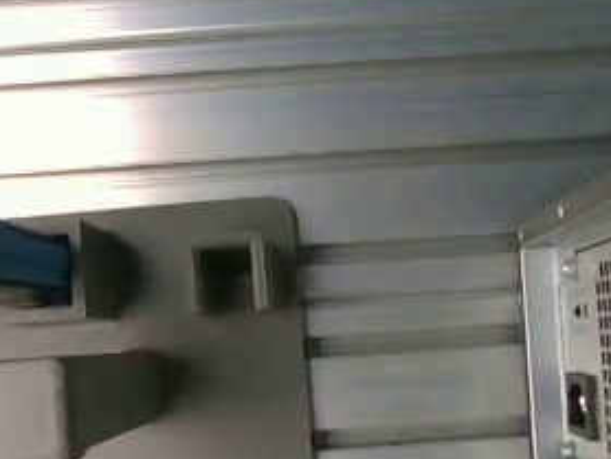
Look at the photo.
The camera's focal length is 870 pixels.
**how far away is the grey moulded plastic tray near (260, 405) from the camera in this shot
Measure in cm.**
36.6 cm.

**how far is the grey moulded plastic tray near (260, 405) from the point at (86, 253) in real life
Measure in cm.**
9.5 cm.

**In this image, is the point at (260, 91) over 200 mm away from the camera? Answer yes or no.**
Yes.

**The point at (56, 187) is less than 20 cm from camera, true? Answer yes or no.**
No.

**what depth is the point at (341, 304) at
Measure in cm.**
37.4 cm.

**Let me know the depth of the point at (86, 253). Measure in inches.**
13.5 in.

